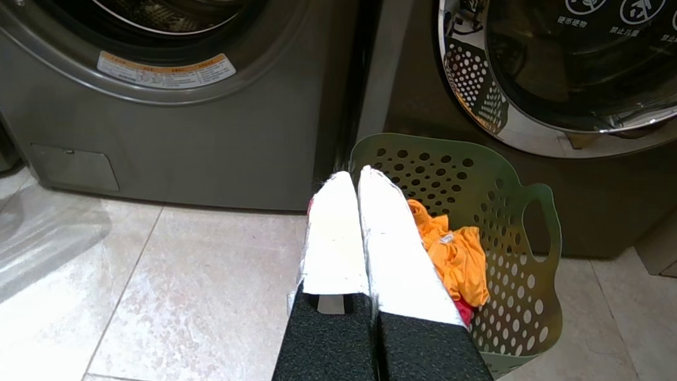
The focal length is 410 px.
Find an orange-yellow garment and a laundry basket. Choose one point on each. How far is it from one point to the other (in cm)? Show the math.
Orange-yellow garment: pixel (455, 252), depth ≈ 71.3 cm
Laundry basket: pixel (455, 175), depth ≈ 76.4 cm
Gap across the image ≈ 13.7 cm
Depth gap = 76.4 - 71.3 = 5.1 cm
Distance = √(gap across the image² + depth gap²) = √(13.7² + 5.1²) = 14.6 cm
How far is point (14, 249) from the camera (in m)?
0.854
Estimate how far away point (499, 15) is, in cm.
58.2
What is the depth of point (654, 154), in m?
0.723
